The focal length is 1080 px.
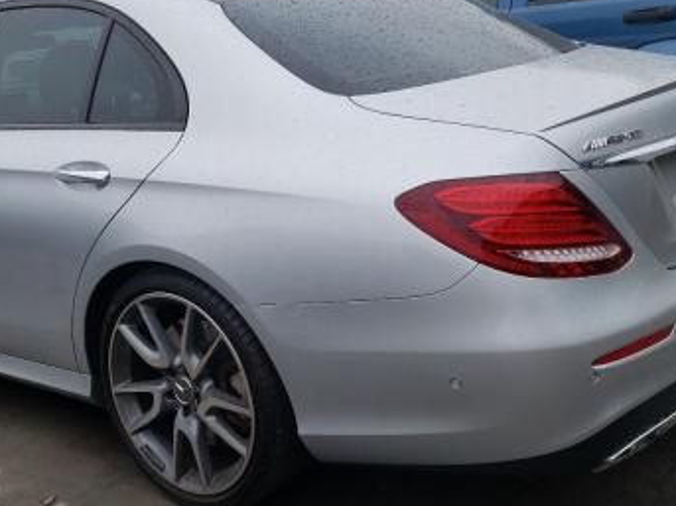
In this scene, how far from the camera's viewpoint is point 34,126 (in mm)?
3446

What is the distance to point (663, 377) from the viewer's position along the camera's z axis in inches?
104

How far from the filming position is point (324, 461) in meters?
2.84

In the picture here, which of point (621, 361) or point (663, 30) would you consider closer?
point (621, 361)

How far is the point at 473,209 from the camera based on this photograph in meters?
2.48

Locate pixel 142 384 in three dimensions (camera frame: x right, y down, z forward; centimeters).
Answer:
(-58, 39, 318)

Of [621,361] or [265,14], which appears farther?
[265,14]

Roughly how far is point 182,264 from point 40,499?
983 mm

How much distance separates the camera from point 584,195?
253cm

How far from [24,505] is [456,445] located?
56.8 inches

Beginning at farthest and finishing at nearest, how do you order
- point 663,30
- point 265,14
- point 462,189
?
point 663,30, point 265,14, point 462,189

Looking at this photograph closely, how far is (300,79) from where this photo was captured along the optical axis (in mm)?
2904

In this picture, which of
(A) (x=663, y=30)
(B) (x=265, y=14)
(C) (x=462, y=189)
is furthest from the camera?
(A) (x=663, y=30)

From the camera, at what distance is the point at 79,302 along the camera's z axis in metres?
3.21

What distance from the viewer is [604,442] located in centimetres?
257

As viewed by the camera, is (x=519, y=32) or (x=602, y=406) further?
(x=519, y=32)

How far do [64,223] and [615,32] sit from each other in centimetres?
338

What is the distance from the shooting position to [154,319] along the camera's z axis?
3.06 m

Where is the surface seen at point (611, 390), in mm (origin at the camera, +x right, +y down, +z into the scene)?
(618, 312, 2526)

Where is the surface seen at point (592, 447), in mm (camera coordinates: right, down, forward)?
(583, 449, 2566)

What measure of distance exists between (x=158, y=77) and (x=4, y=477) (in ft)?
4.58

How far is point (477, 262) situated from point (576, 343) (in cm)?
28

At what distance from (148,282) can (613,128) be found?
1.30 metres
